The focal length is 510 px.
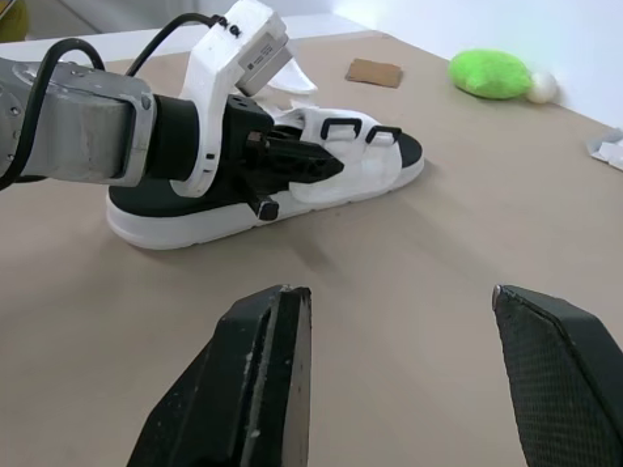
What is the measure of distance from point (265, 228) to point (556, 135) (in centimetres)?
38.8

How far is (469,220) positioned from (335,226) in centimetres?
11.2

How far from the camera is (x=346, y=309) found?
31.1 cm

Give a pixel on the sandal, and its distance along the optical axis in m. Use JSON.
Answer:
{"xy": [168, 220], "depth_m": 0.337}

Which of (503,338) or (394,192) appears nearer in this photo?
(503,338)

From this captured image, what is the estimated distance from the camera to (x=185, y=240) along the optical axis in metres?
0.345

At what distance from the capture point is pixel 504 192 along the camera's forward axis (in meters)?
0.453

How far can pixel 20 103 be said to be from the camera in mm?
259

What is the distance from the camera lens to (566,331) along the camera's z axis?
71 mm

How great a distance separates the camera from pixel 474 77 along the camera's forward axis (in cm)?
65.2

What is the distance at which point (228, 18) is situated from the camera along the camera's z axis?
0.297m

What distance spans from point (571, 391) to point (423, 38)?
2.761 ft

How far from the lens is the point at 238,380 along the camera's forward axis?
65 mm

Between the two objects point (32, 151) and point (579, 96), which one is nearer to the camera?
point (32, 151)

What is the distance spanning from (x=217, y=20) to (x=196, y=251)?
0.144 metres

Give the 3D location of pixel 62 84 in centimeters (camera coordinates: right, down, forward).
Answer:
(-12.4, -7.4, 26.7)

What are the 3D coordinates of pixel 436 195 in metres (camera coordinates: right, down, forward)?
(0.107, -0.033, 0.438)

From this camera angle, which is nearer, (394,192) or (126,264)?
(126,264)
